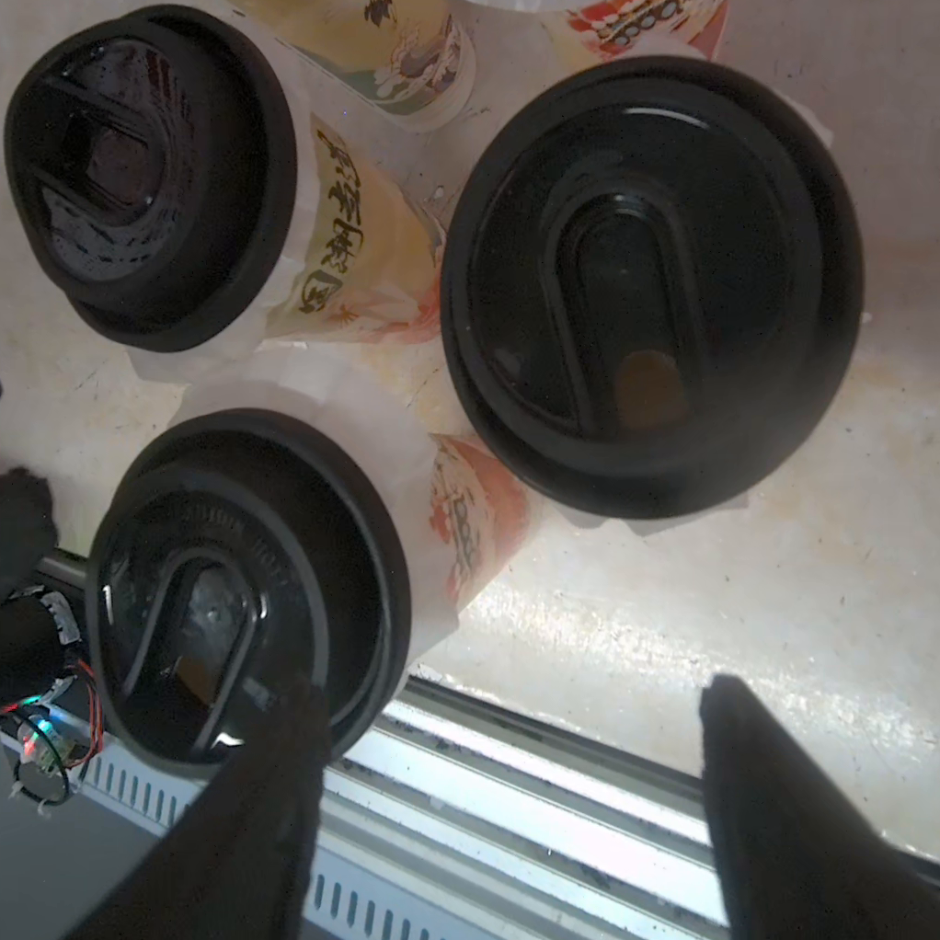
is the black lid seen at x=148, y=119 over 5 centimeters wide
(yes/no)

yes

